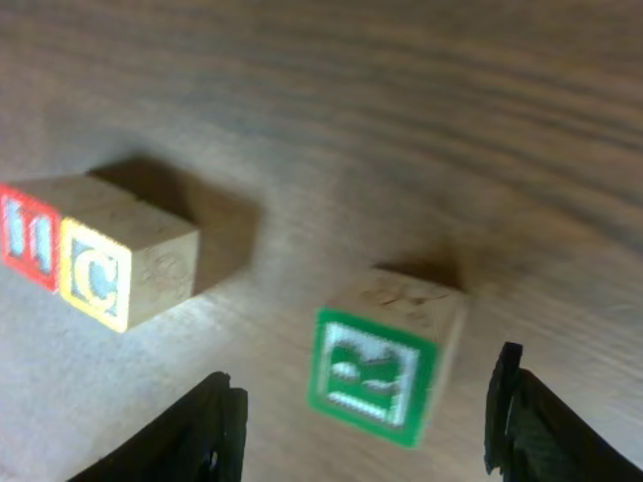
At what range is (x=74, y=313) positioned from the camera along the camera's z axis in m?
0.201

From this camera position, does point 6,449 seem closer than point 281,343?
No

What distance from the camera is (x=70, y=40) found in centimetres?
15.9

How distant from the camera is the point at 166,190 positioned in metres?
0.156

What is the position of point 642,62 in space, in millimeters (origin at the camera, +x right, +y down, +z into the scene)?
(67, -37, 86)

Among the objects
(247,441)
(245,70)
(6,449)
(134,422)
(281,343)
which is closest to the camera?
(245,70)

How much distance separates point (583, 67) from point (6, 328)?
274mm

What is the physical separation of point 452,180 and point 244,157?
6.5 cm

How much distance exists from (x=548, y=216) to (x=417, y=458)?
8.7cm

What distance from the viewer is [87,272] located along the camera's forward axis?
139 mm

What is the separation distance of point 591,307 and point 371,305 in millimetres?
54

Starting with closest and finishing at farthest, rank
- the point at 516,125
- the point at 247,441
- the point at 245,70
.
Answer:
the point at 516,125 → the point at 245,70 → the point at 247,441

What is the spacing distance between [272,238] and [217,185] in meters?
0.026

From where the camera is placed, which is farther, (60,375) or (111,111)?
(60,375)

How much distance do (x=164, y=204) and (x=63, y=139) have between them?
2.12 inches

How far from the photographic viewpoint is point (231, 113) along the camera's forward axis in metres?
0.136

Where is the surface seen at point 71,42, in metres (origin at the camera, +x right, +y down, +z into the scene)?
(-0.089, -0.071, 0.158)

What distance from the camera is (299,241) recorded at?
0.136 meters

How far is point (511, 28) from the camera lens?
0.314ft

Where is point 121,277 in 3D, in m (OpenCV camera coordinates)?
(-0.060, 0.011, 0.133)

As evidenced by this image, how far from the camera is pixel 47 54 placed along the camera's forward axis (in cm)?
16.5

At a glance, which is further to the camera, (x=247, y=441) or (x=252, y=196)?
(x=247, y=441)

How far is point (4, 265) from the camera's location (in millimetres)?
217
